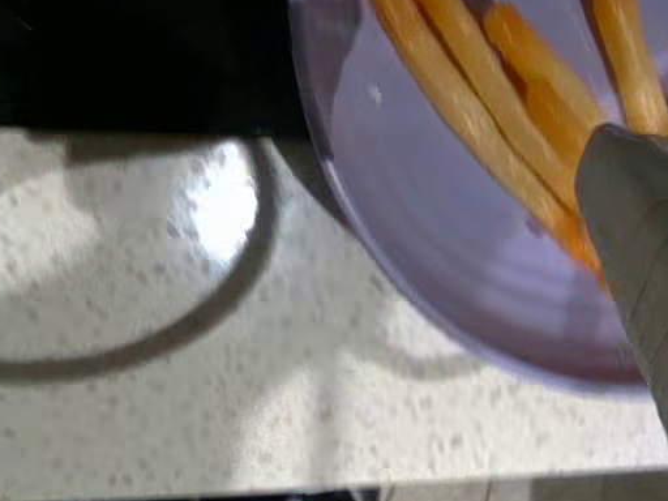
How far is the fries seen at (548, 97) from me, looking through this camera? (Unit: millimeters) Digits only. 211
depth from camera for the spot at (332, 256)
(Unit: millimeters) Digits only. 224
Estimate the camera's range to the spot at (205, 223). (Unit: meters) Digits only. 0.208
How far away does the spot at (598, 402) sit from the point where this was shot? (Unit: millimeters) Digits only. 271
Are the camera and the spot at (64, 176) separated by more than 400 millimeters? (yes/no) no
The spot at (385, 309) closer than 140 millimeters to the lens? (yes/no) no
